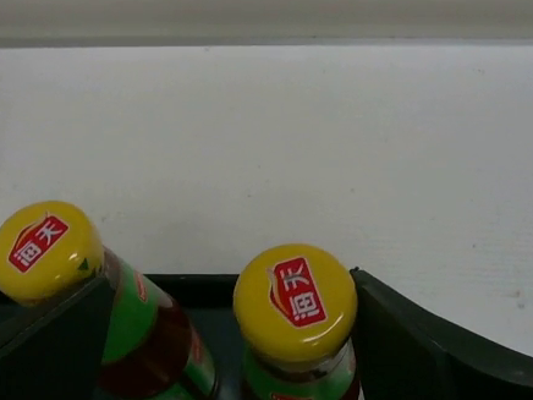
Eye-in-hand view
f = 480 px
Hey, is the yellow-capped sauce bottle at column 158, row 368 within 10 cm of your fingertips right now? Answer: yes
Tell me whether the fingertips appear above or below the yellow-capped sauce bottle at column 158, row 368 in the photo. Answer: above
